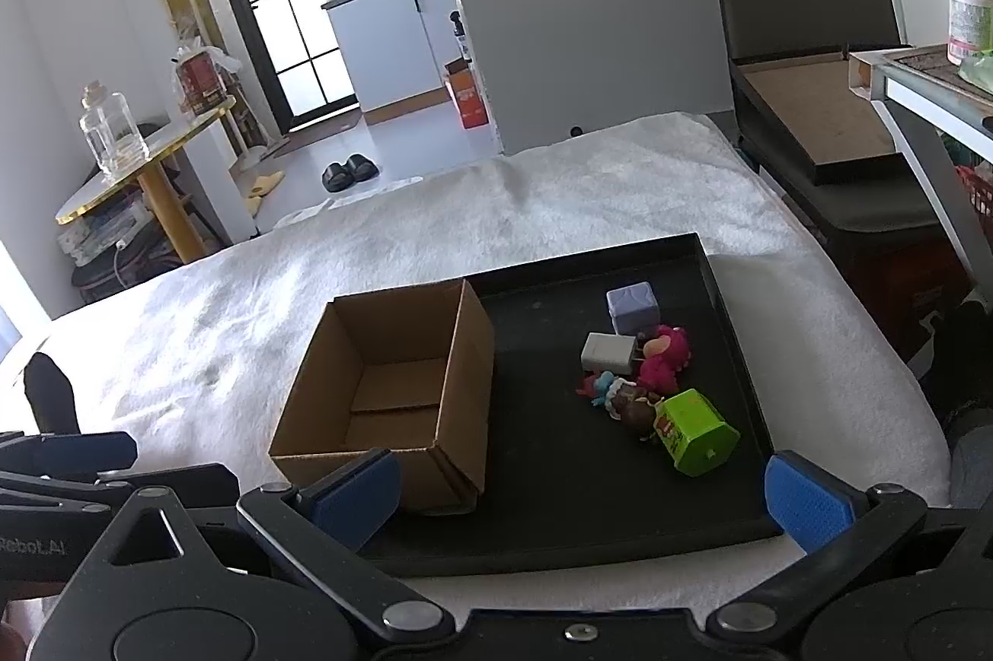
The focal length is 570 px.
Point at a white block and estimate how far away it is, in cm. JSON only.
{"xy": [608, 353], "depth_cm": 48.9}
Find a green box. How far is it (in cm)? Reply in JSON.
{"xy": [694, 430], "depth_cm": 38.3}
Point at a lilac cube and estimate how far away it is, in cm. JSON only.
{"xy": [633, 306], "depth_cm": 49.6}
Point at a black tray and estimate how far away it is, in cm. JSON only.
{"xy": [611, 522], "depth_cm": 38.6}
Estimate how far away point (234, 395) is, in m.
0.575
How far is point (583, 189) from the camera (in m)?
0.769
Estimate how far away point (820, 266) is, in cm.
53.8
